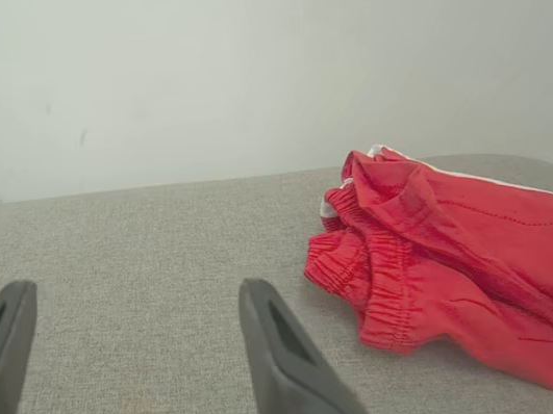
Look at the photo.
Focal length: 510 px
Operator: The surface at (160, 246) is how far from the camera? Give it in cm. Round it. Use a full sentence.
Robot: The camera is separated from the surface at (160, 246) by 33 cm.
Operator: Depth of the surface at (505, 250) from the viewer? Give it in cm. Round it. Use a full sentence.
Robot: In this image, the depth of the surface at (505, 250) is roughly 27 cm.
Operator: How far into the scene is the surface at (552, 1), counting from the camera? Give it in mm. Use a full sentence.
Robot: The range from the camera to the surface at (552, 1) is 579 mm.
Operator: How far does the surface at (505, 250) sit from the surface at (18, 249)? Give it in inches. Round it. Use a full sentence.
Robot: As the crow flies, the surface at (18, 249) to the surface at (505, 250) is 11 in.
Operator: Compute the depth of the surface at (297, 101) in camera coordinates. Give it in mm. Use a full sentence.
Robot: In this image, the depth of the surface at (297, 101) is roughly 572 mm.
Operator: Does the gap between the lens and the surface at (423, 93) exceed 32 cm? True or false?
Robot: True.
